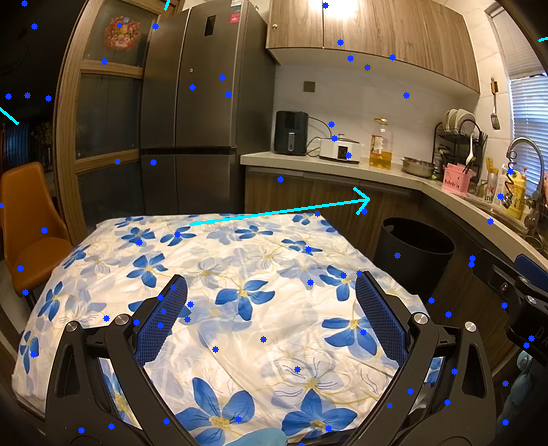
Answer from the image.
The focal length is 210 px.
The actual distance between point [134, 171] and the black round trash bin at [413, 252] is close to 155.2 centimetres.
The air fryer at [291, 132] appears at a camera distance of 124.0 centimetres.
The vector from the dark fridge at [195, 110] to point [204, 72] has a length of 21.2 centimetres.
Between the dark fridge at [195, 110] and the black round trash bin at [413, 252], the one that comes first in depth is the black round trash bin.
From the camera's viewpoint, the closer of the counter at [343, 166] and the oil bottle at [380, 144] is the counter.
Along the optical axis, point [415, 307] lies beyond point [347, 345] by 5.5 centimetres.
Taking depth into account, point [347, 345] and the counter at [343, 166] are 86.8 centimetres apart.
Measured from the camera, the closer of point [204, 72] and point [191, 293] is point [191, 293].
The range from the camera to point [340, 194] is 102.1 centimetres.
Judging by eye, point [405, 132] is 123.9 centimetres from the camera.
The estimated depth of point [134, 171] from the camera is 119.3 centimetres.
